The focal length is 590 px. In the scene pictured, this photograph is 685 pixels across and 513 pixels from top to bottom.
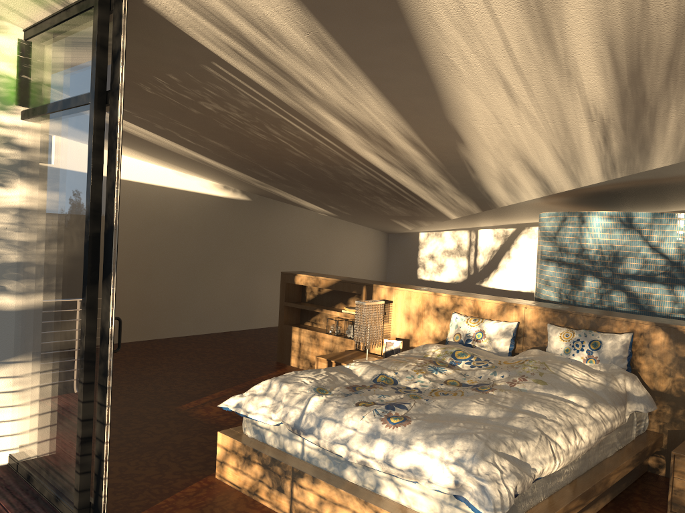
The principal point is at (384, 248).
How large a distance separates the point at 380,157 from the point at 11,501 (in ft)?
11.2

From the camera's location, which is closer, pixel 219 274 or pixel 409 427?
pixel 409 427

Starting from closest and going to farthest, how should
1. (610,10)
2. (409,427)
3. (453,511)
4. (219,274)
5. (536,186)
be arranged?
(610,10) → (453,511) → (409,427) → (536,186) → (219,274)

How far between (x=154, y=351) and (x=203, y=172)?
2.14 metres

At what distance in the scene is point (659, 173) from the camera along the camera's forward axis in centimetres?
430

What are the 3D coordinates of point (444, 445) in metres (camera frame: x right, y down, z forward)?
(0.26, 0.84, 2.51)

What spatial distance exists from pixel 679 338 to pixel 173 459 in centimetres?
323

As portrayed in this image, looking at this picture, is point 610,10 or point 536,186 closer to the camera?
point 610,10

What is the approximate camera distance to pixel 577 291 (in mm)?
5070

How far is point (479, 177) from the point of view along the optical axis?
5139 mm

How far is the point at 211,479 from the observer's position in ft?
11.0

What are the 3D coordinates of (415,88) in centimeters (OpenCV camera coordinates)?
(18, -89, 329)

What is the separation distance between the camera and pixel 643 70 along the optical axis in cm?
264

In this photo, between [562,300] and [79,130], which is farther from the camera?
[562,300]

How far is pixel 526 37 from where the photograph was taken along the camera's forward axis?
251cm

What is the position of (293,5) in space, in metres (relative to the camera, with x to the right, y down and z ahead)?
(-0.39, -1.05, 2.55)

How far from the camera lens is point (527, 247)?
337 inches

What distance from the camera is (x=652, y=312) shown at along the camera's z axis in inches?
181

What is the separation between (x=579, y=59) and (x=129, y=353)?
18.3 ft

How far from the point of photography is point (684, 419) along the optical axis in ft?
12.1

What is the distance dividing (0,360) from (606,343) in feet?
11.9

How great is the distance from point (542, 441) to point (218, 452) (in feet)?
5.98

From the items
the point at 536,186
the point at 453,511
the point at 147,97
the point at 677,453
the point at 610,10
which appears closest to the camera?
the point at 610,10
